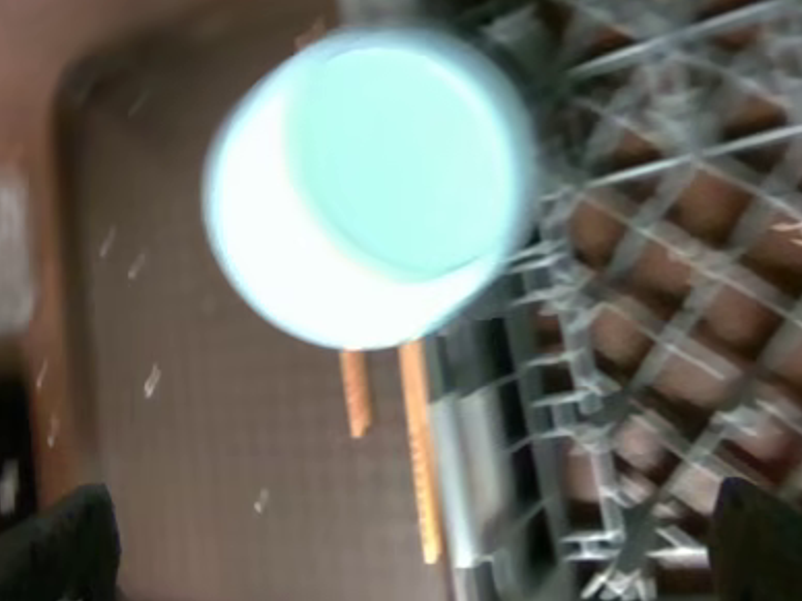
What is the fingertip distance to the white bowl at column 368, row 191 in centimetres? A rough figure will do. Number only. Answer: 14
